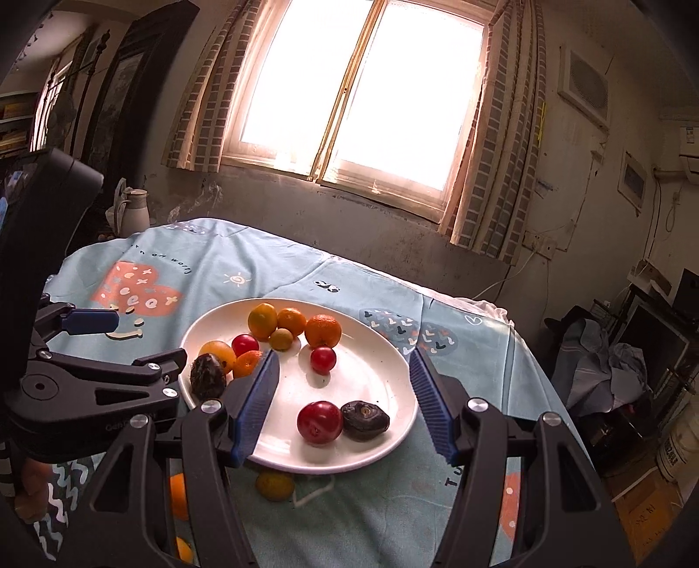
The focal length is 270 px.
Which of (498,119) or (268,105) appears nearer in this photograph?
(498,119)

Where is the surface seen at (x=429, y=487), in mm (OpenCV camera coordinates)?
(76, 184, 185)

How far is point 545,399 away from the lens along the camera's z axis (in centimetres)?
32.9

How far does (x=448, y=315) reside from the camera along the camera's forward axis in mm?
534

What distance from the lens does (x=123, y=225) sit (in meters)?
0.740

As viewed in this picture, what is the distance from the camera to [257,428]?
0.084 meters

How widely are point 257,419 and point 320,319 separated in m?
0.240

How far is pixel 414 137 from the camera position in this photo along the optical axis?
95.6cm

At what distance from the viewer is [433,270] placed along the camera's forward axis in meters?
1.101

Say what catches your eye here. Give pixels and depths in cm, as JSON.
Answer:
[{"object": "red fruit", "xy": [320, 422], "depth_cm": 19.6}]

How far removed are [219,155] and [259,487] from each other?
1.190m

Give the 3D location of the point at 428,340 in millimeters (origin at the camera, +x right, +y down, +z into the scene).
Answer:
(128, 86, 399)

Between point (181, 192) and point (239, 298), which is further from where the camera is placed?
point (181, 192)

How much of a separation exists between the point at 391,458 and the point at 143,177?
1.728 metres

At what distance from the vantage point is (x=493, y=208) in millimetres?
799

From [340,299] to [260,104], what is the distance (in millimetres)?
1144

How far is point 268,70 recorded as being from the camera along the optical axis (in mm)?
964

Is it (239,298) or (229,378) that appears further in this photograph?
(239,298)
